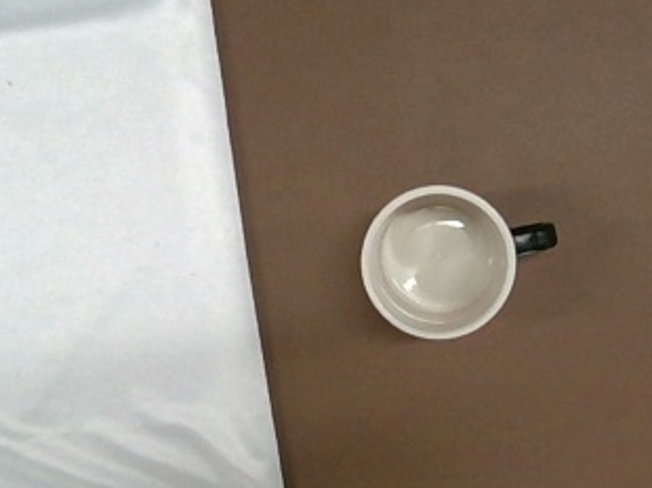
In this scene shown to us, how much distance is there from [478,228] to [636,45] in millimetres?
168

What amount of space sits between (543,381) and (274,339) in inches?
7.80

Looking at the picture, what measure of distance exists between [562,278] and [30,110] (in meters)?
0.393

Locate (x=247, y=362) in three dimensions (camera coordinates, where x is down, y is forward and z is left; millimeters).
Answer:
(87, 601, 56)

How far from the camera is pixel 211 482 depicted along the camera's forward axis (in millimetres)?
608

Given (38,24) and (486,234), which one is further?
(38,24)

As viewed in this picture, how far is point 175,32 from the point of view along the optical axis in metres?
0.599

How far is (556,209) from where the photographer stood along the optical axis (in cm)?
56.6

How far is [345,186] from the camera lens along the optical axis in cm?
58.8

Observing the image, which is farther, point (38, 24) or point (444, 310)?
point (38, 24)

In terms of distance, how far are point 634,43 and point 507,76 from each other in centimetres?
9.1

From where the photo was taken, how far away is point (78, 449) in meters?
0.622

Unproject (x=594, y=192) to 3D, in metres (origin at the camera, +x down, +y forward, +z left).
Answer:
(-0.037, 0.561, -0.190)

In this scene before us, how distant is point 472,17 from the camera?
570 mm

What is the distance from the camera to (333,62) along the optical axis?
0.585 meters

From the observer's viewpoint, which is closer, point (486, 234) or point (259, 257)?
point (486, 234)

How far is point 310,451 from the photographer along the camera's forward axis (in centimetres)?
59.9

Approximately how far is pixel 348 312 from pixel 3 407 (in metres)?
0.264

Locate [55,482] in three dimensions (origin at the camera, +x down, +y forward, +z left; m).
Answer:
(0.178, 0.625, 0.199)

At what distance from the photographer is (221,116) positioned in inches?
23.50
